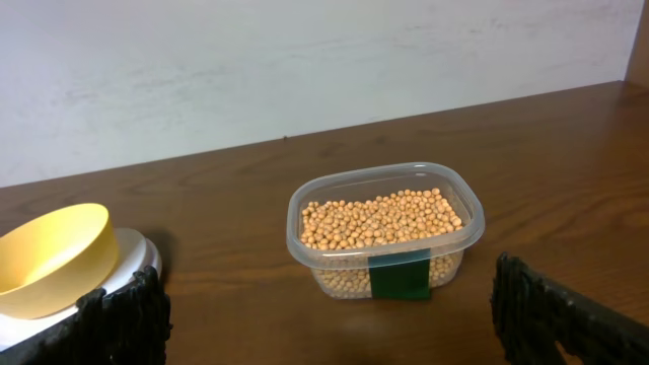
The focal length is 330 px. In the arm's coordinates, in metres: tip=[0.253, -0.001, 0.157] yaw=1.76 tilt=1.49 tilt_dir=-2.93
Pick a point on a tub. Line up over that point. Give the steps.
Tub: at (385, 274)
Spot straight below the gripper: below the picture
Error right in the picture: about 0.030 m
Error up in the picture: about 0.124 m
Picture right, in the arm's axes = (cos(yaw), sin(yaw)) = (cos(1.76), sin(1.76)) = (-0.188, 0.982)
Picture up, in the arm's axes = (-sin(yaw), cos(yaw)) = (-0.982, -0.188)
Move = error right * picture right + error up * picture up = 0.030 * (-0.188, 0.982) + 0.124 * (-0.982, -0.188) = (-0.127, 0.006) m
Target = tip + move = (0.253, -0.001) + (-0.127, 0.006) = (0.126, 0.005) m
Distance to move = sqrt((-0.127)^2 + 0.006^2) = 0.127 m
Lined up to begin with (within 0.02 m)? 0.127 >= 0.02, so no
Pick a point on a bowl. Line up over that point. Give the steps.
Bowl: at (46, 258)
Spot straight below the gripper: below the picture
Error right in the picture: about -0.306 m
Error up in the picture: about 0.184 m
Picture right, in the arm's axes = (cos(yaw), sin(yaw)) = (cos(1.76), sin(1.76)) = (-0.188, 0.982)
Picture up, in the arm's axes = (-sin(yaw), cos(yaw)) = (-0.982, -0.188)
Move = error right * picture right + error up * picture up = -0.306 * (-0.188, 0.982) + 0.184 * (-0.982, -0.188) = (-0.123, -0.335) m
Target = tip + move = (0.253, -0.001) + (-0.123, -0.335) = (0.130, -0.336) m
Distance to move = sqrt((-0.123)^2 + (-0.335)^2) = 0.357 m
Lined up to begin with (within 0.02 m)? 0.357 >= 0.02, so no
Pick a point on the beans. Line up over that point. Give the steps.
Beans: at (380, 217)
Spot straight below the gripper: below the picture
Error right in the picture: about 0.035 m
Error up in the picture: about 0.180 m
Picture right, in the arm's axes = (cos(yaw), sin(yaw)) = (cos(1.76), sin(1.76)) = (-0.188, 0.982)
Picture up, in the arm's axes = (-sin(yaw), cos(yaw)) = (-0.982, -0.188)
Move = error right * picture right + error up * picture up = 0.035 * (-0.188, 0.982) + 0.180 * (-0.982, -0.188) = (-0.183, 0.001) m
Target = tip + move = (0.253, -0.001) + (-0.183, 0.001) = (0.070, 0.000) m
Distance to move = sqrt((-0.183)^2 + 0.001^2) = 0.183 m
Lined up to begin with (within 0.02 m)? 0.183 >= 0.02, so no
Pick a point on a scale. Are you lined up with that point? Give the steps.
Scale: at (138, 254)
Spot straight below the gripper: below the picture
Error right in the picture: about -0.212 m
Error up in the picture: about 0.188 m
Picture right, in the arm's axes = (cos(yaw), sin(yaw)) = (cos(1.76), sin(1.76)) = (-0.188, 0.982)
Picture up, in the arm's axes = (-sin(yaw), cos(yaw)) = (-0.982, -0.188)
Move = error right * picture right + error up * picture up = -0.212 * (-0.188, 0.982) + 0.188 * (-0.982, -0.188) = (-0.145, -0.244) m
Target = tip + move = (0.253, -0.001) + (-0.145, -0.244) = (0.108, -0.245) m
Distance to move = sqrt((-0.145)^2 + (-0.244)^2) = 0.284 m
Lined up (within 0.02 m)? 0.284 >= 0.02, so no
